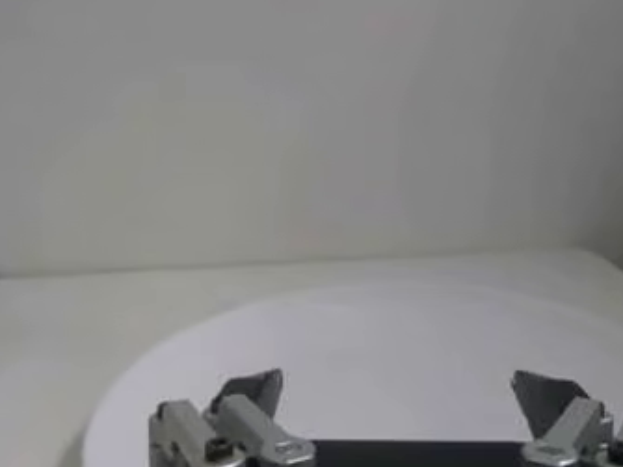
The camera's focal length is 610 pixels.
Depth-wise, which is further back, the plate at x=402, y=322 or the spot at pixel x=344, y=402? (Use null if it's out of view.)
plate at x=402, y=322
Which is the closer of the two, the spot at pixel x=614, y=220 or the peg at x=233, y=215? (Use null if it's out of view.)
null
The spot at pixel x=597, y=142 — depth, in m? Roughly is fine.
0.60
